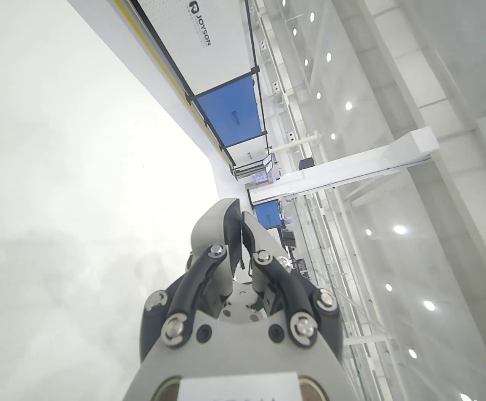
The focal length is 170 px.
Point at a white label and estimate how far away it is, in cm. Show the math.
Pixel: (275, 386)
Opposite edges: (179, 386), (299, 386)
Span in pixels = 299 − 179 = 120 px
True span ≈ 3.5 cm
Depth = focal length × true span / span in pixels = 170 × 3.5 / 120 = 5.0 cm
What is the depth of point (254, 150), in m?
3.691
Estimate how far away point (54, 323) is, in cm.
15.4
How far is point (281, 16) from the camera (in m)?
4.605
